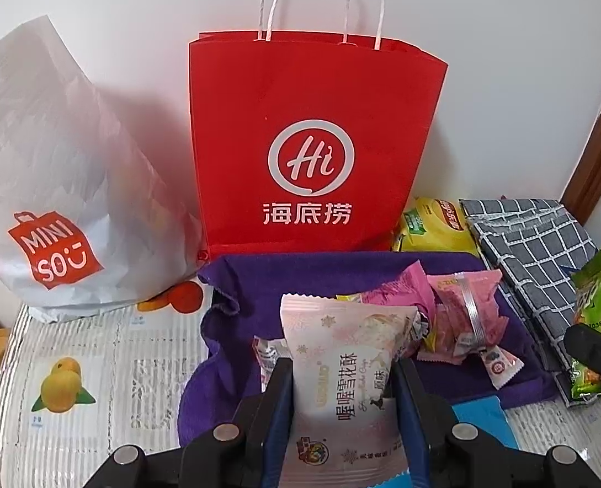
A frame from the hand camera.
- Which is nearer in depth, the spot at (196, 256) or the spot at (492, 425)?
- The spot at (492, 425).
- what is distance of the spot at (446, 171) to the camera
(in cm)
- 48.7cm.
- please estimate depth for the spot at (135, 358)
(in cm)
- 30.8cm.
